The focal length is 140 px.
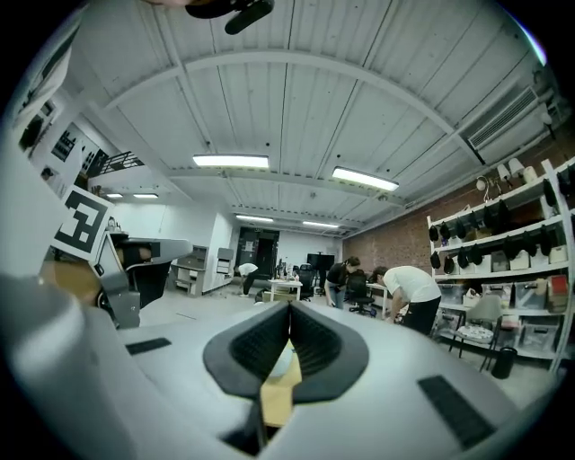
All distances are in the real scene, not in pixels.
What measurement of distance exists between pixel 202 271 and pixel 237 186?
2415 mm

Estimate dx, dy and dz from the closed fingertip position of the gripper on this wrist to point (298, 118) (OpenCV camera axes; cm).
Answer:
(11.6, -156.2, 134.7)

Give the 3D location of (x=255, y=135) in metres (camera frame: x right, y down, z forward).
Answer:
(-0.524, -1.491, 1.755)

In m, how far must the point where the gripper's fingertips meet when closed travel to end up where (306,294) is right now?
3.26

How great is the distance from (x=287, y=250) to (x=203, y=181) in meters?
3.59

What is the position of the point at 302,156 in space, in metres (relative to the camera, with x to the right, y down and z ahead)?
(0.206, -1.326, 2.145)

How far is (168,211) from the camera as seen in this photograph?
342.4 cm

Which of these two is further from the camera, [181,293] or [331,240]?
[331,240]

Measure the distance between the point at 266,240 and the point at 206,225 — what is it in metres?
2.34

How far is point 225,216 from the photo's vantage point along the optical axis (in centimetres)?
421.0

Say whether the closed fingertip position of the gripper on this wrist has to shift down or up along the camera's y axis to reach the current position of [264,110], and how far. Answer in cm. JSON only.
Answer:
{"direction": "up", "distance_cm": 162.1}

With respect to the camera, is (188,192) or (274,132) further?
(188,192)

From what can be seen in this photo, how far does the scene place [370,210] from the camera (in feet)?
12.43

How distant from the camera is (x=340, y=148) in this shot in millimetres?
1859

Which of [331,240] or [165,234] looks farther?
[331,240]

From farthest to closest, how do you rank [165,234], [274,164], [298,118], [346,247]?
1. [346,247]
2. [165,234]
3. [274,164]
4. [298,118]

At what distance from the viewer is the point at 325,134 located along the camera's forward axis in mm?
1648

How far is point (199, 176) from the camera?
2498 millimetres

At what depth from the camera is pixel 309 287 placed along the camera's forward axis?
10.559 feet

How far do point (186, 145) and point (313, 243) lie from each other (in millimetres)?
4875

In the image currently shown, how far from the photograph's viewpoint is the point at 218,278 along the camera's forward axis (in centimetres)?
412.3

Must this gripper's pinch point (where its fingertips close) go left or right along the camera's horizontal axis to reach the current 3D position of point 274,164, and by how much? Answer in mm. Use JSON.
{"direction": "left", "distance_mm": 293}

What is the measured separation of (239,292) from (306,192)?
3747mm

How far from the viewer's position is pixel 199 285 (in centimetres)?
299.3

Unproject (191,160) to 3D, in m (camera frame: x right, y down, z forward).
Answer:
(-2.028, -1.516, 2.237)

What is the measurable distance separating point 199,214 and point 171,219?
999 millimetres

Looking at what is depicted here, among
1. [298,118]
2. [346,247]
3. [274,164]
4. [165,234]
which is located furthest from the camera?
[346,247]
